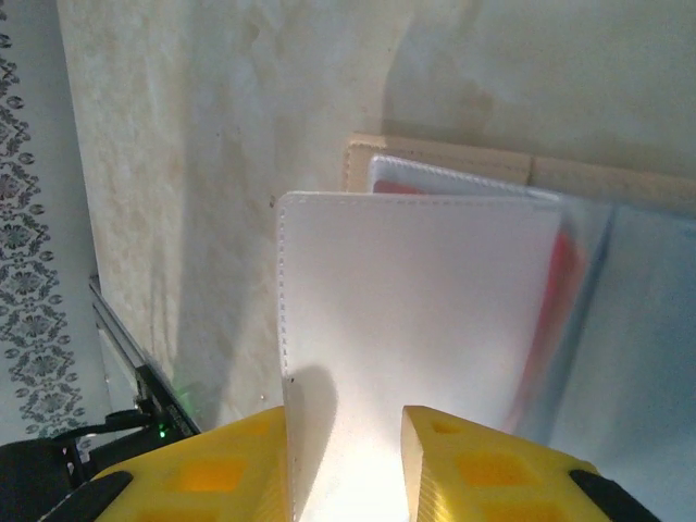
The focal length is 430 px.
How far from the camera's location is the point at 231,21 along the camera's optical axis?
0.177 metres

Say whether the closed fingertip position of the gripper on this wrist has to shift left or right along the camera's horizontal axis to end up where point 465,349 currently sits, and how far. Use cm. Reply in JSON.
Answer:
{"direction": "right", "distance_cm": 2.5}

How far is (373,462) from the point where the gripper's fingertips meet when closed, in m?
0.011

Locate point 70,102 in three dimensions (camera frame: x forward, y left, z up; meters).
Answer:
(0.485, 0.319, 0.187)

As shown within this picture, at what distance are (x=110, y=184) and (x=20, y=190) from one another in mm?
192

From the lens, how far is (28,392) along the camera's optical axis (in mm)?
552

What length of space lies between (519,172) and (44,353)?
2.110 ft

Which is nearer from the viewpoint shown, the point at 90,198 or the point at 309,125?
the point at 309,125

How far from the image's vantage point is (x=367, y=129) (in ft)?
0.431

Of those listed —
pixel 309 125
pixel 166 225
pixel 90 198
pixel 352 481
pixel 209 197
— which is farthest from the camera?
pixel 90 198

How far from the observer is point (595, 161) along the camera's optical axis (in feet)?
0.280

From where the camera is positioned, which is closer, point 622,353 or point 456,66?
point 622,353

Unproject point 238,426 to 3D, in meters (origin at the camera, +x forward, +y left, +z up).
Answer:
(0.079, 0.020, -0.030)

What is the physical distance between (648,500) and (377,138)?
0.356 ft

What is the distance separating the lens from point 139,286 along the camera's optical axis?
36.9 centimetres

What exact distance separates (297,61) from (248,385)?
16.8 centimetres

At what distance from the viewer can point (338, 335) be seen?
84 mm

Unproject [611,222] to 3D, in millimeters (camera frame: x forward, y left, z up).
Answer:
(81, -50, 8)

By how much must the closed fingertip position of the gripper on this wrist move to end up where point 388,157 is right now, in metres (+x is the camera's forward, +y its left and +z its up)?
(0.033, -0.011, 0.067)

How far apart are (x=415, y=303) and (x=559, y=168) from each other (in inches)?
1.67

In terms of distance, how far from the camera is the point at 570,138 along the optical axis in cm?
8.8

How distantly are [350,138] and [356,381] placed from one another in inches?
3.19

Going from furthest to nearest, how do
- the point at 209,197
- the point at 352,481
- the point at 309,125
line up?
the point at 209,197 > the point at 309,125 > the point at 352,481

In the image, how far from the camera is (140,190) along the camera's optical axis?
0.317 meters

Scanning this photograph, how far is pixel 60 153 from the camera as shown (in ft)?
1.626

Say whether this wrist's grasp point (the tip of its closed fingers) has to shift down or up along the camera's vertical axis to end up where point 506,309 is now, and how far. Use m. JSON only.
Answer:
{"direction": "up", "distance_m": 0.026}

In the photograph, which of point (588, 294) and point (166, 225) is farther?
point (166, 225)
